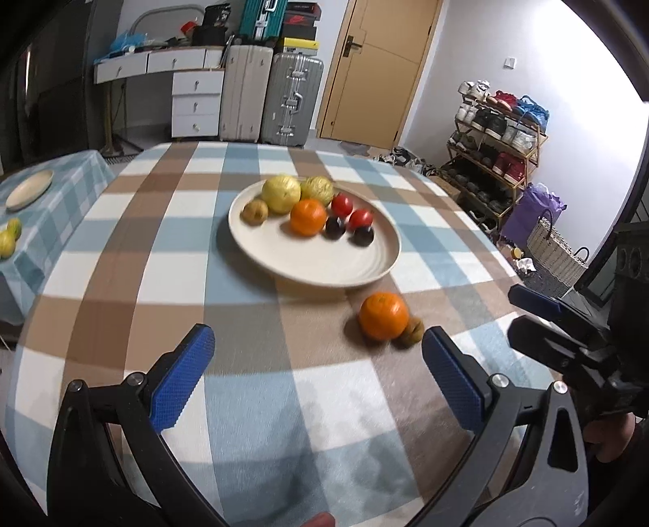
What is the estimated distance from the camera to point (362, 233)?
0.29m

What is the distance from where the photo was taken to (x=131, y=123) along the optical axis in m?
1.50

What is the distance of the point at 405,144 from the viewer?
248.1 cm

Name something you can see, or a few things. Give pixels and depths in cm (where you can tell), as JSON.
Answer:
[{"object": "cream plate", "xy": [324, 264], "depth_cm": 26.3}, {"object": "small plate", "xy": [29, 189]}, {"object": "small brown fruit", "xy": [412, 332], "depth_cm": 19.7}, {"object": "shoe rack", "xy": [494, 146], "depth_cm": 132.8}]

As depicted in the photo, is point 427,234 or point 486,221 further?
point 486,221

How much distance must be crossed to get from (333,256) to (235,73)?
1.61m

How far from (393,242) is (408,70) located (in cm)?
260.2

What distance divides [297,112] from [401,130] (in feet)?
4.68

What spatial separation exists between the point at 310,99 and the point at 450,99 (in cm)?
138.1

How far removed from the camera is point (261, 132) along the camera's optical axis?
1.62m

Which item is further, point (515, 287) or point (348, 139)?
point (348, 139)

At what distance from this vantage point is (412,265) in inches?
11.84

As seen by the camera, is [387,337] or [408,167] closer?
[387,337]

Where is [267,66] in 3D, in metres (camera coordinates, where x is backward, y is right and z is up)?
(-1.266, -0.329, 1.223)

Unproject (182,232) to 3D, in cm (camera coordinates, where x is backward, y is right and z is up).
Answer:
(-25.4, -15.3, 2.5)

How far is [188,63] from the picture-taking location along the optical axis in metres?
1.09

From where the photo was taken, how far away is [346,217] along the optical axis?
0.34 m

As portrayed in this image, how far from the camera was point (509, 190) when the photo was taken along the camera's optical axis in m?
1.29
